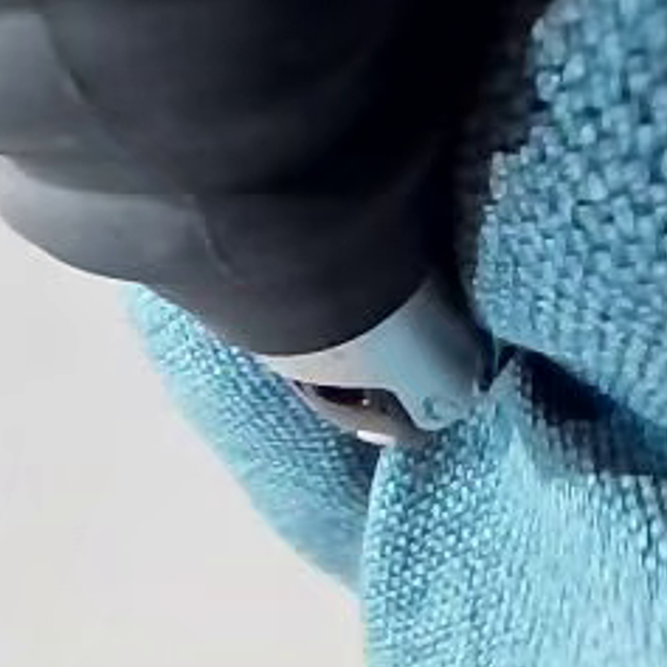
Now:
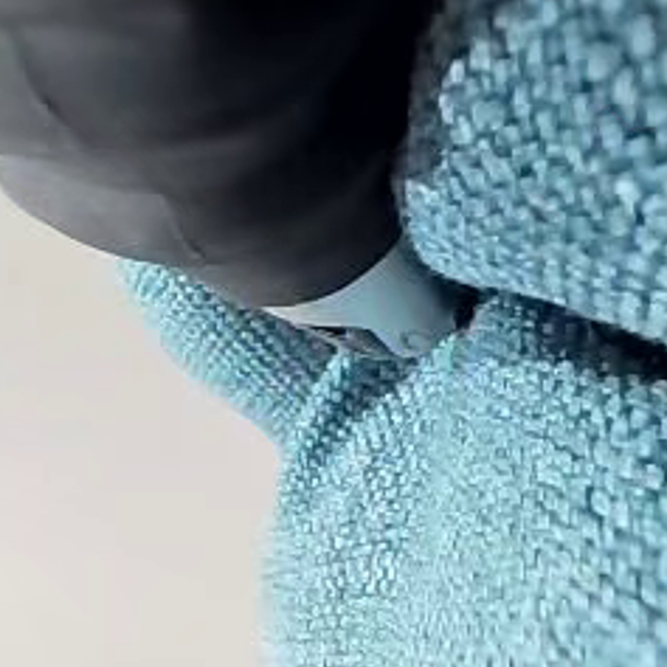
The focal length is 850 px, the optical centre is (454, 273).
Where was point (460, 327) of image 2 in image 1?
on the gripper
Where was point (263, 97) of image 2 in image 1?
on the gripper
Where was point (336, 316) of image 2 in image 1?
on the gripper
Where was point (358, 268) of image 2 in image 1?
on the gripper
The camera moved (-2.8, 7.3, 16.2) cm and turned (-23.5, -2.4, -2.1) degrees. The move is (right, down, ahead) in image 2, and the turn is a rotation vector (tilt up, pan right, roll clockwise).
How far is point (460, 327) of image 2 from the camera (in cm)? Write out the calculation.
In image 1: it moves with the camera, so can't triangulate
Estimated depth ≈ 9.2 cm
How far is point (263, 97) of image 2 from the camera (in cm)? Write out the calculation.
In image 1: it moves with the camera, so can't triangulate
Estimated depth ≈ 6.1 cm
